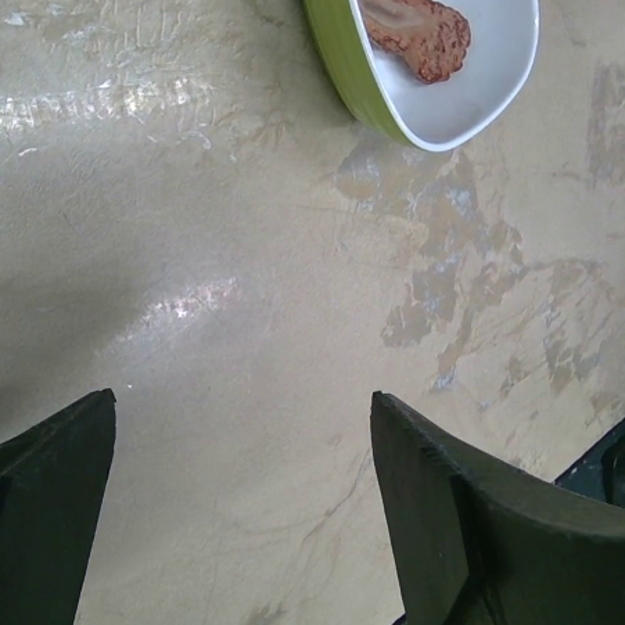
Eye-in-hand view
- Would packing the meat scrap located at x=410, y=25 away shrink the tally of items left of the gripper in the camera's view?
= no
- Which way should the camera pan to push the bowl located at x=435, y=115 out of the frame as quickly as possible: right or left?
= left
